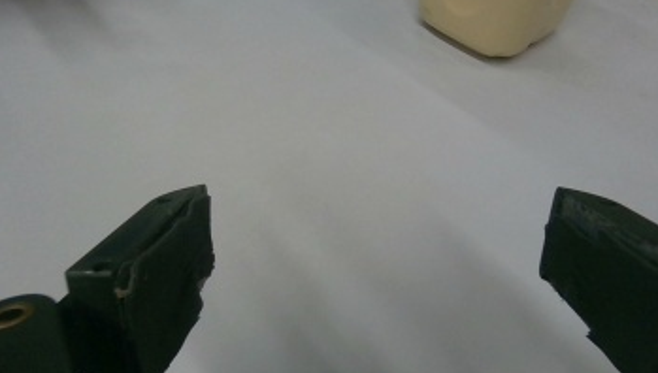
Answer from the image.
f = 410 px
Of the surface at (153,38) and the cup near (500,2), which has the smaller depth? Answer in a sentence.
Comparing how far the surface at (153,38) and the cup near (500,2) are from the camera, the nearer is the cup near (500,2).
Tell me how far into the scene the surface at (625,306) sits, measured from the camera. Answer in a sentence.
The depth of the surface at (625,306) is 6.9 centimeters.
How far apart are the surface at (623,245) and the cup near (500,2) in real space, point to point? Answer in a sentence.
distance from the surface at (623,245) to the cup near (500,2) is roughly 20.4 centimeters
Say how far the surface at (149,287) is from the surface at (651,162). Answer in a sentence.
Measured in 3D, the distance from the surface at (149,287) to the surface at (651,162) is 24.9 centimeters.
